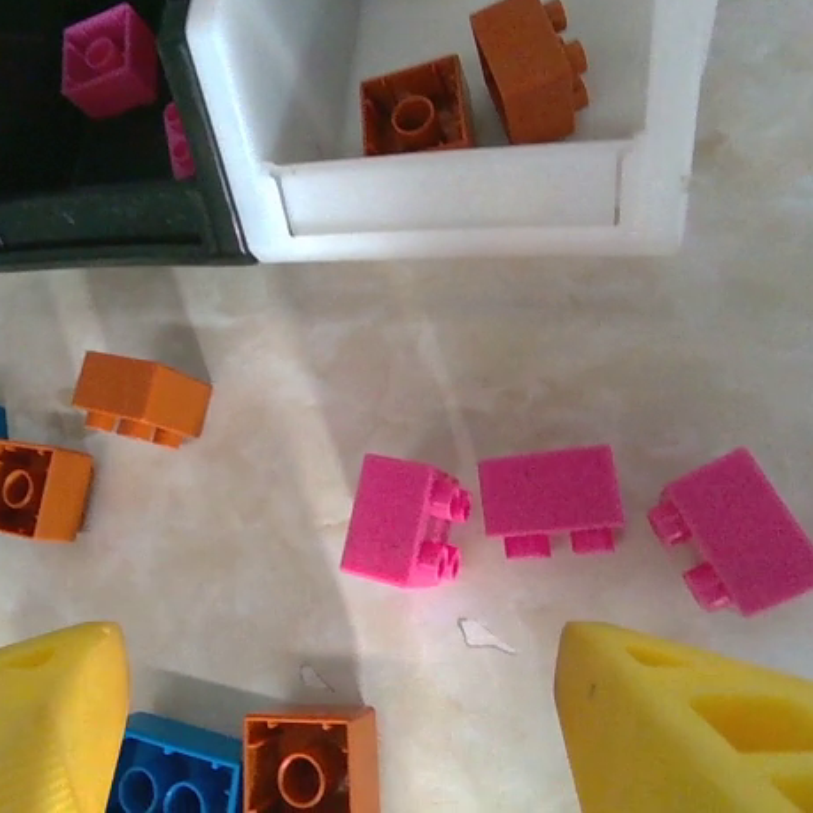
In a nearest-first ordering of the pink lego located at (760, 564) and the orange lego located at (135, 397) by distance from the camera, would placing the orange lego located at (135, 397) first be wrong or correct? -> Wrong.
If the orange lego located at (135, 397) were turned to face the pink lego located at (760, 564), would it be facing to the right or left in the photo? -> Right.
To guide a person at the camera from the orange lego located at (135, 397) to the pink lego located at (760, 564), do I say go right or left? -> Right.
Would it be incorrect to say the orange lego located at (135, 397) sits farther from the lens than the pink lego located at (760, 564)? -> No.
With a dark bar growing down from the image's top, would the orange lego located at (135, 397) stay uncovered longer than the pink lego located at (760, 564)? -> No.
